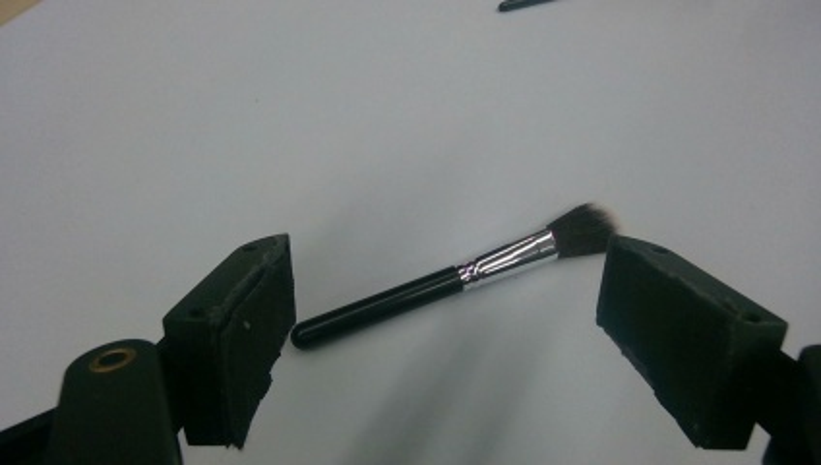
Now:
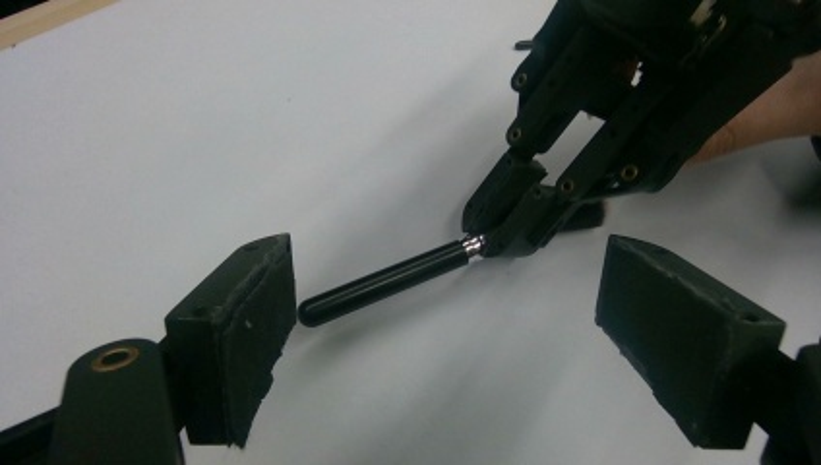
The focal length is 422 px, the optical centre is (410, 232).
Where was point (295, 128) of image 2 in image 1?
[269, 134]
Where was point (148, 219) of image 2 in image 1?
[128, 262]
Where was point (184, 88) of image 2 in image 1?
[141, 100]
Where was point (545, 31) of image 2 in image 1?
moved
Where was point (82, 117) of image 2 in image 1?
[34, 150]
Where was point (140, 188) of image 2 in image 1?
[113, 227]
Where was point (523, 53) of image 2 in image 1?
[510, 15]
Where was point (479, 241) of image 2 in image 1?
moved
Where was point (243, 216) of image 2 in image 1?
[228, 244]
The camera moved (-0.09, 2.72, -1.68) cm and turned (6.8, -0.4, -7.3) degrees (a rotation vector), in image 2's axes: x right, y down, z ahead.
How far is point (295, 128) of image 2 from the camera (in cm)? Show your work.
In image 1: (269, 134)
Lens distortion: small
With the camera's turn undone = (269, 134) rotated by (-6.8, 0.4, 7.3) degrees = (285, 169)
Shift in y = 169 − 128 = 41 px
Pixels from centre = 169 − 232 = -63 px
Depth = (focal length × move down − pixels from centre × move ahead) ÷ shift = (422 × 2.72 − (-63) × (-1.68)) ÷ 41 = (1147.84 − 105.84) ÷ 41 = 1042 ÷ 41 = 25.4 cm
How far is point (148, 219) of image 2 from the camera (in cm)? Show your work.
In image 1: (128, 262)
Lens distortion: small
With the camera's turn undone = (128, 262) rotated by (-6.8, 0.4, 7.3) degrees = (125, 276)
Shift in y = 276 − 219 = 57 px
Pixels from centre = 276 − 232 = 44 px
Depth = (focal length × move down − pixels from centre × move ahead) ÷ shift = (422 × 2.72 − 44 × (-1.68)) ÷ 57 = (1147.84 − (-73.92)) ÷ 57 = 1221.76 ÷ 57 = 21.4 cm
